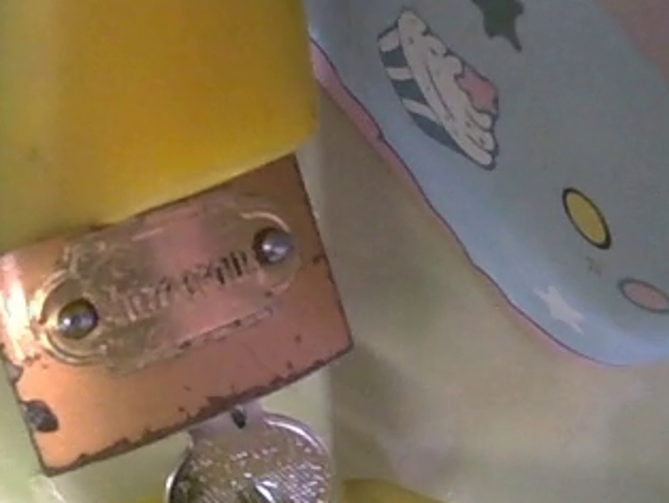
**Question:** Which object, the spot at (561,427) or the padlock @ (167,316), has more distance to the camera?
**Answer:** the spot at (561,427)

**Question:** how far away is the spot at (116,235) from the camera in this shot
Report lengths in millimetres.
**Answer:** 67 mm

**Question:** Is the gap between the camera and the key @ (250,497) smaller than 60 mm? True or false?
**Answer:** false

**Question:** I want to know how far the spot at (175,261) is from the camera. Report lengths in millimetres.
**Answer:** 69 mm

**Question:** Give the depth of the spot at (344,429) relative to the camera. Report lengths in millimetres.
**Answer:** 101 mm

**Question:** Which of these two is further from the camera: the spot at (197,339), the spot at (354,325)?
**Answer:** the spot at (354,325)

